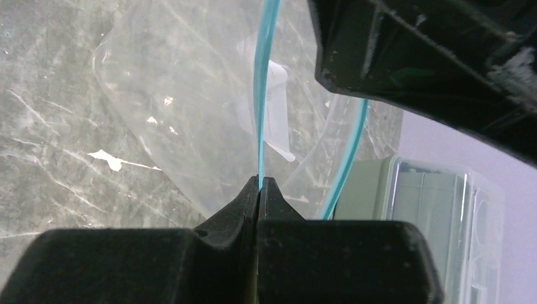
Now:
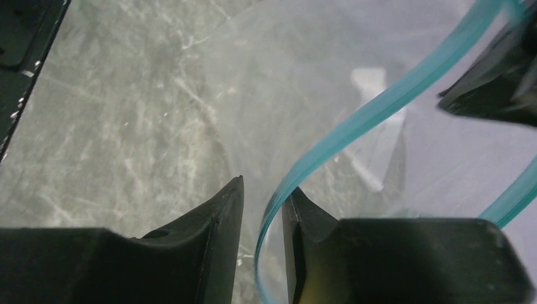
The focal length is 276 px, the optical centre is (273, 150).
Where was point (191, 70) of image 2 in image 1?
out of view
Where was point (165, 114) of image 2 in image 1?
[145, 30]
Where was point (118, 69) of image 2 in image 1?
out of view
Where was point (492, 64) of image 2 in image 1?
moved
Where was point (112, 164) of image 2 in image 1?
[87, 74]
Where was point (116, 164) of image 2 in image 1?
[91, 74]
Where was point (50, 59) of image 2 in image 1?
out of view
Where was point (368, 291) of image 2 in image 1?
on the gripper
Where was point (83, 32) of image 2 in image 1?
out of view
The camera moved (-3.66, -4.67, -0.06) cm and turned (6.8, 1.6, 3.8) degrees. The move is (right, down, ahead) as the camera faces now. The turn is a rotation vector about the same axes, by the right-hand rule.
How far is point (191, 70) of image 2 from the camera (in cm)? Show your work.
Match in image 1: out of view, so can't triangulate
Depth ~ 35.0 cm
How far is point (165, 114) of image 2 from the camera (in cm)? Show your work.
Match in image 1: (145, 30)
Lens distortion: small
Without the rotation = (145, 30) rotated by (-6.8, -1.6, -3.8) degrees = (135, 74)
Shift in y = 74 - 114 = -40 px
Pixels from centre = 74 - 150 = -76 px
Depth = (focal length * move down - pixels from centre * move ahead) / shift = (276 * (-4.67) - (-76) * (-0.06)) / (-40) = (-1288.92 - 4.56) / (-40) = -1293.48 / (-40) = 32.3 cm
